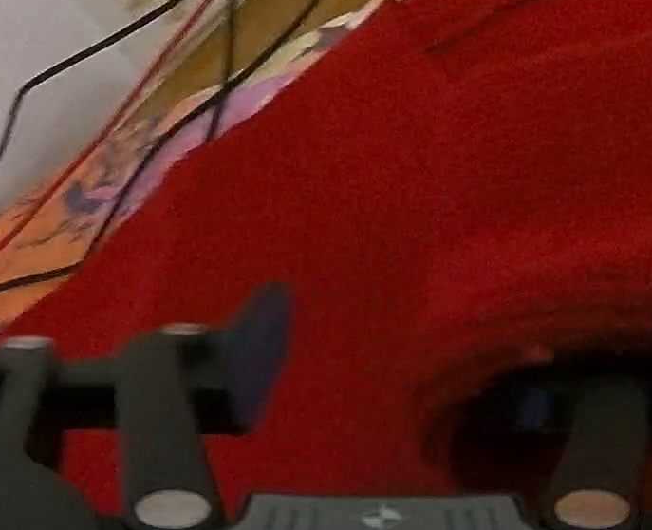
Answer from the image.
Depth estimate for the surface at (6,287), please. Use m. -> 0.373 m
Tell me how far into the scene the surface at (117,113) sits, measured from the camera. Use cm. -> 41.8 cm
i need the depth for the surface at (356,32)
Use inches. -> 10.8 in
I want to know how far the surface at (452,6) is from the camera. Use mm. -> 254 mm
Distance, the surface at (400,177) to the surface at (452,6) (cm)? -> 7.8 cm
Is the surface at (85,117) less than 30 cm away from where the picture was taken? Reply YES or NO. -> NO
